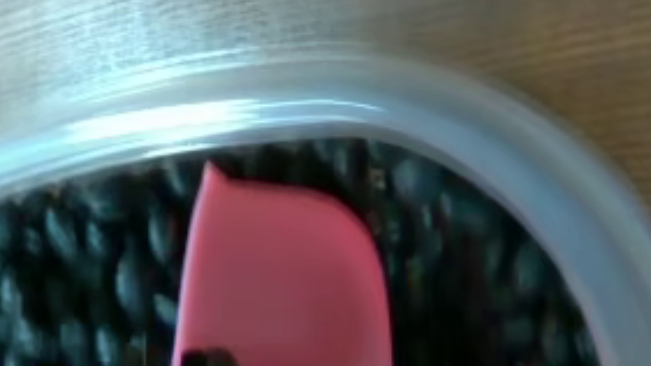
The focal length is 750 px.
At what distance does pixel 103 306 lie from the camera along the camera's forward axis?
0.474ft

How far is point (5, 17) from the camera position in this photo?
0.746 ft

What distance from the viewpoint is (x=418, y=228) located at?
0.14 metres

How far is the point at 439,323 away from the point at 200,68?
0.312 ft

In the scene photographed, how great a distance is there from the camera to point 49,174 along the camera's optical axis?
0.465 feet

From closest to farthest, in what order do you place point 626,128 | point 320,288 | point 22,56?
point 320,288
point 626,128
point 22,56

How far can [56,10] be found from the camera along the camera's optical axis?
21.7cm

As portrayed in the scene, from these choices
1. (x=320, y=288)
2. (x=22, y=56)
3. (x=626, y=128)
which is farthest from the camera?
(x=22, y=56)

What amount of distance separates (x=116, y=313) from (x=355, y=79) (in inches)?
2.94

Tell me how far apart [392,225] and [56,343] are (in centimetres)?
7.1

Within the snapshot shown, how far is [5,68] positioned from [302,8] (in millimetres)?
112

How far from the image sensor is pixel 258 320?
0.394 ft

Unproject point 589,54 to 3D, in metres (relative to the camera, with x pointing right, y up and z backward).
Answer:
(0.050, 0.025, -0.156)

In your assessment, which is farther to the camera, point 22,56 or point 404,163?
point 22,56

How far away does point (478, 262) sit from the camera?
0.14 metres

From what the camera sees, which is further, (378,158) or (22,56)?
(22,56)

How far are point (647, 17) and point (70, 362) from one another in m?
0.13

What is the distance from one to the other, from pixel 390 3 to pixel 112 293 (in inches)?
3.44

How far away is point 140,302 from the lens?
0.458 feet

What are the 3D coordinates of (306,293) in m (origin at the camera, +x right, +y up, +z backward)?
(-0.004, -0.018, -0.125)

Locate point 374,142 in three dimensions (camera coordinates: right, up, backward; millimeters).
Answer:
(8, 7, -134)

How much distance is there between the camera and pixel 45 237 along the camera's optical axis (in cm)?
14.7
